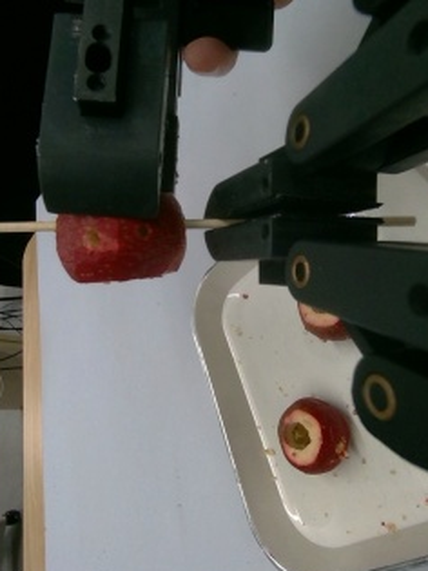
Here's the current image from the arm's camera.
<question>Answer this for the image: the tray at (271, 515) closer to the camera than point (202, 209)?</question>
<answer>yes</answer>
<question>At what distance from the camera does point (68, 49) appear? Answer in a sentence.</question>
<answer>The camera is separated from point (68, 49) by 0.076 m.</answer>
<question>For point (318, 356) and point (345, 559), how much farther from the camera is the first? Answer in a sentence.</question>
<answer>Point (318, 356) is farther from the camera than point (345, 559) by 0.031 m.</answer>
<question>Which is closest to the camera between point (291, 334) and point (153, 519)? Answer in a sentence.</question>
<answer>Checking point (291, 334) against point (153, 519), the one with less depth is point (291, 334).</answer>
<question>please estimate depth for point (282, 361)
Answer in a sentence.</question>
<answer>From where the picture was taken, point (282, 361) is about 0.199 m away.</answer>
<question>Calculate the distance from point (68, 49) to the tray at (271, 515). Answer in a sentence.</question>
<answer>In the real scene, point (68, 49) and the tray at (271, 515) are separated by 0.188 m, point to point.</answer>
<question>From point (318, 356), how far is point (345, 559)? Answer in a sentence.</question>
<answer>Measured in 3D, the distance from point (318, 356) to point (345, 559) is 0.078 m.</answer>
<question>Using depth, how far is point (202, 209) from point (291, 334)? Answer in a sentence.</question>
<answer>Measured point to point, point (202, 209) and point (291, 334) are 0.121 m apart.</answer>
